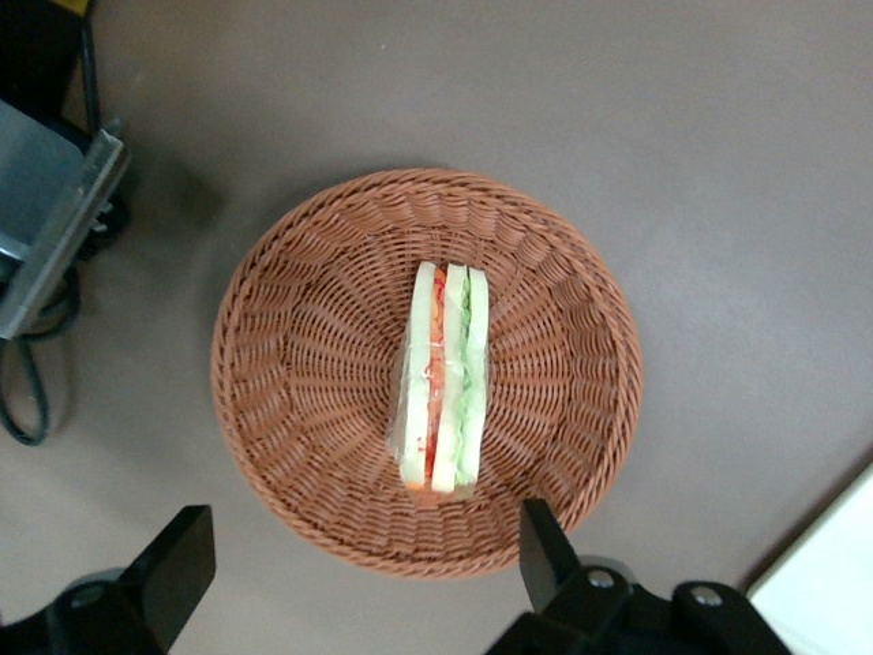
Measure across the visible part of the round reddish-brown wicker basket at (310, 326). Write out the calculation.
Actual size: about 28.9 cm
Edges: (246, 474), (606, 269)
Size in pixels = sqrt((606 - 246)^2 + (474 - 269)^2) = 414 px
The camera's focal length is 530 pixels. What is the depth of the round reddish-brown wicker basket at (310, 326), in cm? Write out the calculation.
Depth = focal length * actual size / size in pixels = 530 * 28.9 / 414 = 37.0 cm
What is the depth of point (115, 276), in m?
0.410
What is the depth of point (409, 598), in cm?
46.2
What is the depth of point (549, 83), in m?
0.362
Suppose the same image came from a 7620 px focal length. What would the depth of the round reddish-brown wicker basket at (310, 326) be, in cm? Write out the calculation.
Depth = focal length * actual size / size in pixels = 7620 * 28.9 / 414 = 531.9 cm
